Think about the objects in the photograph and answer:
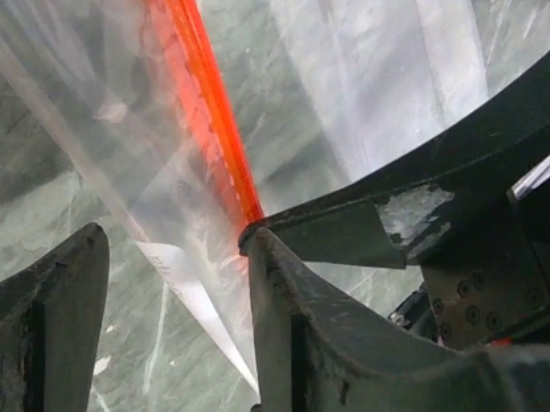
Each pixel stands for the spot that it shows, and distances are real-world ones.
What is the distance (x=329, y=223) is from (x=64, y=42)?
0.105 metres

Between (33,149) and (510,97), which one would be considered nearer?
(33,149)

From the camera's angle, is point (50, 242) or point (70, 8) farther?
point (50, 242)

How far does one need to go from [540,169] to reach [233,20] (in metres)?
0.118

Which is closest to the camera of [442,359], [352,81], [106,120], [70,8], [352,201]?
[442,359]

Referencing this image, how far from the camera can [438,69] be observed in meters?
0.306

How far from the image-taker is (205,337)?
24.6 cm

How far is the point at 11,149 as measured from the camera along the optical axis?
0.145m

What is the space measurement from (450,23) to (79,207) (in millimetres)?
216

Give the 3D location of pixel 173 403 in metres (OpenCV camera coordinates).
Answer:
(-0.044, 0.085, 0.247)

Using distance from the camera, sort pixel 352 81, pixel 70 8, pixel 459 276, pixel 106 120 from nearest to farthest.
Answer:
pixel 70 8 → pixel 106 120 → pixel 459 276 → pixel 352 81

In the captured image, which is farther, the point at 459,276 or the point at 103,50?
the point at 459,276

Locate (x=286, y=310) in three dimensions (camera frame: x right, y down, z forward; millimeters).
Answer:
(1, 16, 91)

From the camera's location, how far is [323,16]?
22.0 centimetres

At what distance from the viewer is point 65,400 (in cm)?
10.1

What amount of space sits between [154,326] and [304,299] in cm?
13.6

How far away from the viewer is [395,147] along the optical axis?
305 mm

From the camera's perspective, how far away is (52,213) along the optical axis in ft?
0.534

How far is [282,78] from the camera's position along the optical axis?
0.216 m

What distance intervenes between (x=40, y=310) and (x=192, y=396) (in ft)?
0.600

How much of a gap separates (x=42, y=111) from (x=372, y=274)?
0.756ft

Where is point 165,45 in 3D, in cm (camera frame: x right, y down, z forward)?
(-3.3, -4.9, 16.8)

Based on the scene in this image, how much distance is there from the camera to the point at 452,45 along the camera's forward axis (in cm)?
30.7
